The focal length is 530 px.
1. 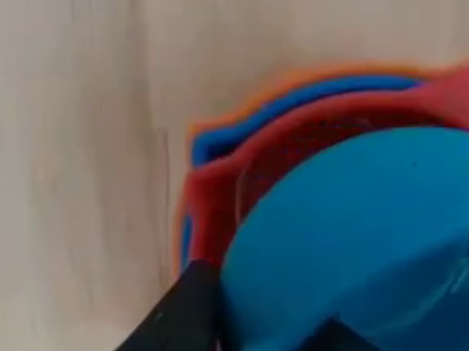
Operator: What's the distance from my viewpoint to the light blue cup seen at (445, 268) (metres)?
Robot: It's about 0.123 m away.
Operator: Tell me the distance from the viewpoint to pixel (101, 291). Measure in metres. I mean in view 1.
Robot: The depth is 0.188 m.
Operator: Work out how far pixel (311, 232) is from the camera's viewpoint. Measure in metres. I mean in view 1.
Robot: Roughly 0.088 m.
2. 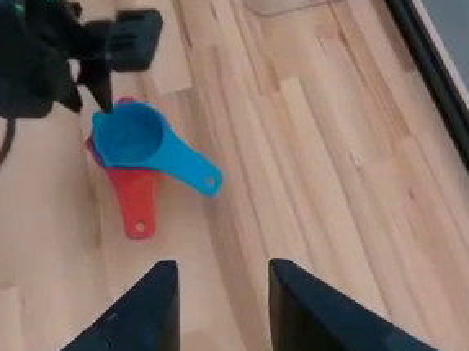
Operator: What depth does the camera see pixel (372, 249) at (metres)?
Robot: Its depth is about 0.547 m.
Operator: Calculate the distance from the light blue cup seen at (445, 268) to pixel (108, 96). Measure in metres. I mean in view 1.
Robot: Looks like 0.108 m.
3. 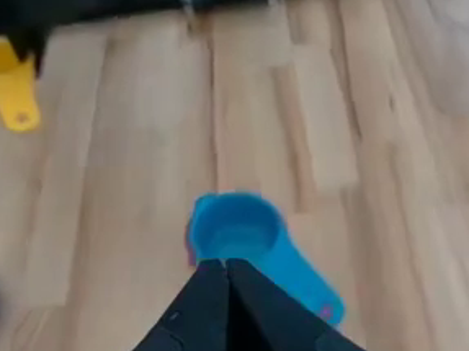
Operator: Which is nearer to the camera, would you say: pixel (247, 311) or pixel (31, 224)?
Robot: Pixel (247, 311), I think.
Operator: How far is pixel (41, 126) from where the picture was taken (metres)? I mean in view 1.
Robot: Around 0.170 m.
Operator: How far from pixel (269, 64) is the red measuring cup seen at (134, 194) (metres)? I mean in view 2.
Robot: Close to 0.240 m.
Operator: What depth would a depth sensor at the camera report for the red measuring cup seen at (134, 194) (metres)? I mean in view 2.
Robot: It's roughly 0.500 m from the lens.
